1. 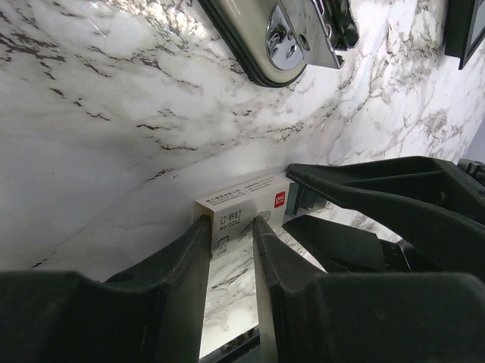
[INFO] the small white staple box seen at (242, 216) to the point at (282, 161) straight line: 4.9 cm
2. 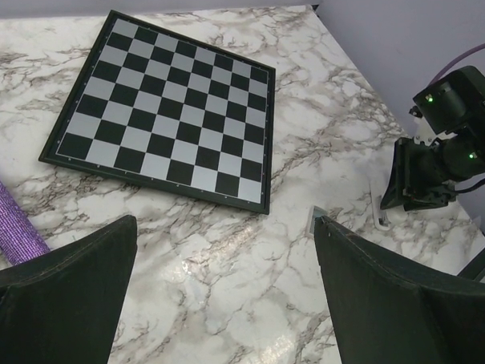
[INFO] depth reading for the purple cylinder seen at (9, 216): 33.6 cm
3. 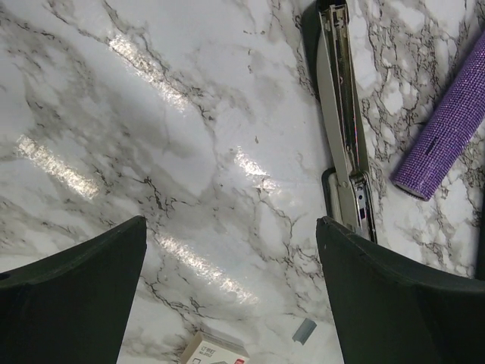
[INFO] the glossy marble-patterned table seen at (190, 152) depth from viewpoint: 22.5 cm
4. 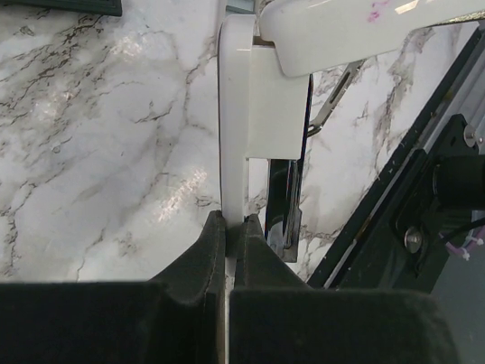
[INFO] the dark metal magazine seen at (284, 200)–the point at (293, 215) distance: 0.9 cm
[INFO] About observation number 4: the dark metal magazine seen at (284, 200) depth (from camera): 13.3 cm
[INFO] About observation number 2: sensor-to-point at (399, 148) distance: 48.4 cm
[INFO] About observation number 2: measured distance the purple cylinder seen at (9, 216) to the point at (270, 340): 34.5 cm
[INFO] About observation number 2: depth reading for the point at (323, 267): 13.5 cm
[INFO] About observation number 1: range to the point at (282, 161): 17.8 cm
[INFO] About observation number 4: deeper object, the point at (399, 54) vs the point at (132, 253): the point at (399, 54)
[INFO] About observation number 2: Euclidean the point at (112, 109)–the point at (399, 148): 43.6 cm
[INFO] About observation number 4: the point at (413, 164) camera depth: 40.1 cm
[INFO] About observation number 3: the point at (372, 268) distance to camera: 8.5 cm
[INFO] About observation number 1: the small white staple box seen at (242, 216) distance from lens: 14.8 cm
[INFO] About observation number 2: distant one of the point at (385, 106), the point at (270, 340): the point at (385, 106)
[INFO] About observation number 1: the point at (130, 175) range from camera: 11.3 cm
